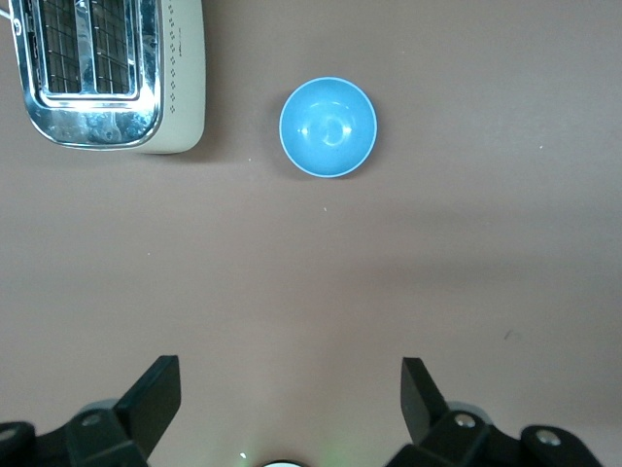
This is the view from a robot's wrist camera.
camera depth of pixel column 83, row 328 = 64.3 cm
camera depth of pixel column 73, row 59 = 42.6 cm
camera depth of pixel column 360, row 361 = 64.5 cm
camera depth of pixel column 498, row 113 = 56.3 cm
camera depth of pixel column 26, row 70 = 39.9 cm
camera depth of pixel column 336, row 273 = 61.7 cm
